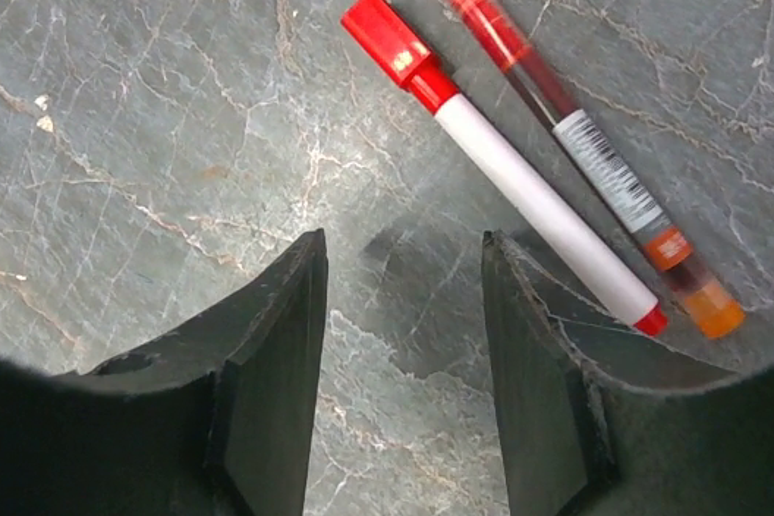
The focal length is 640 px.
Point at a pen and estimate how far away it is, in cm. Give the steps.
Location: (374, 22)
Edge pixels: (354, 3), (656, 333)
Span in the image = √((656 - 354)² + (333 - 3)²) = 447 px
Actual span ≈ 10.7 cm
Distance from the camera = focal length · actual span / span in the image = 640 · 10.7 / 447 = 15.3 cm
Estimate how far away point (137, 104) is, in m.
0.19
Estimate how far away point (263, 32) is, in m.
0.18
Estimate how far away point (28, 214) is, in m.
0.20
